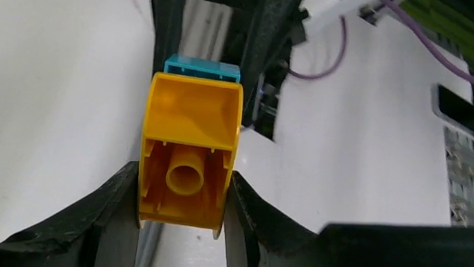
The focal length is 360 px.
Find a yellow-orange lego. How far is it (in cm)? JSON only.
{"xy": [191, 126], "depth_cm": 12.4}
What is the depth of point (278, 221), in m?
0.087
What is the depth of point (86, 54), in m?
0.462
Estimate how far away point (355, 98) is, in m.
0.634
